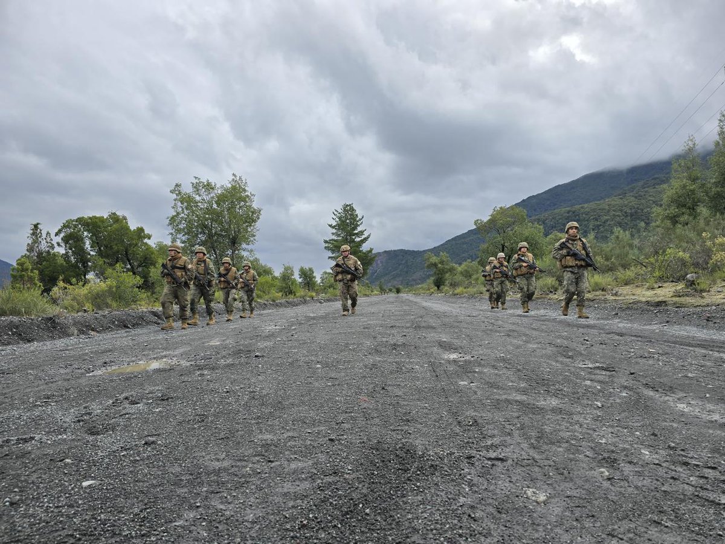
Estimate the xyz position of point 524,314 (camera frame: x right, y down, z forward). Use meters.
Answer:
(5.02, 1.30, 11.16)

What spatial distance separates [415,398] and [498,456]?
3.05ft

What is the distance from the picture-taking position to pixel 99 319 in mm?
9570

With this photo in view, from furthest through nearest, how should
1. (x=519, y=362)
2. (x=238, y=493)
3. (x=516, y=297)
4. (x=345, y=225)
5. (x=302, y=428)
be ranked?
(x=345, y=225)
(x=516, y=297)
(x=519, y=362)
(x=302, y=428)
(x=238, y=493)

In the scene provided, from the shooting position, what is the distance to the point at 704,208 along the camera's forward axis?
25.4 meters

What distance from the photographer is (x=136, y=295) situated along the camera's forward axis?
46.0 ft

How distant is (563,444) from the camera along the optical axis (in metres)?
1.85

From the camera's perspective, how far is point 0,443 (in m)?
2.03

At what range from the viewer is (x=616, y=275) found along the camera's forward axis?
15.3 meters

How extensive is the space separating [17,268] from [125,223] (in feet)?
68.8

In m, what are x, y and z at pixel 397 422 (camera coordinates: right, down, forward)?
(0.21, 0.90, 2.17)

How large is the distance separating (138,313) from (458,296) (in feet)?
87.8

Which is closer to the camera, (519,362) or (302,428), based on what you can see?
(302,428)

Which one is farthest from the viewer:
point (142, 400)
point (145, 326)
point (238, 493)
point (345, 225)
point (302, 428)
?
point (345, 225)

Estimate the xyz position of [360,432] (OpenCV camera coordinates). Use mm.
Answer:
(-12, 903, 2031)

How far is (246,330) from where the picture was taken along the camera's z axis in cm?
750

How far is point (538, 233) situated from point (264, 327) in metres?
49.6

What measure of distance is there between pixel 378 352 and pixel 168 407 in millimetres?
2456

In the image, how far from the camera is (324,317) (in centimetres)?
1047

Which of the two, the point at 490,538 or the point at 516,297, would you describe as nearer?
the point at 490,538

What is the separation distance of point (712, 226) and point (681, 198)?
18572 mm

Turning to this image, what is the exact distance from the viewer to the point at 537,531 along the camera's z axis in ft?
3.97

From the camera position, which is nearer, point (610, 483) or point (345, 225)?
point (610, 483)
